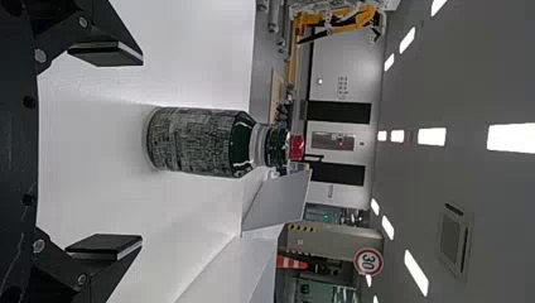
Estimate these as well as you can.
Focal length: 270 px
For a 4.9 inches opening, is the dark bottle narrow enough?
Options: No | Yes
Yes
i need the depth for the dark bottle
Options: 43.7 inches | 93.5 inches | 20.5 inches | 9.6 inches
9.6 inches
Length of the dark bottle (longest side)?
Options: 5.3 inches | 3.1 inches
5.3 inches
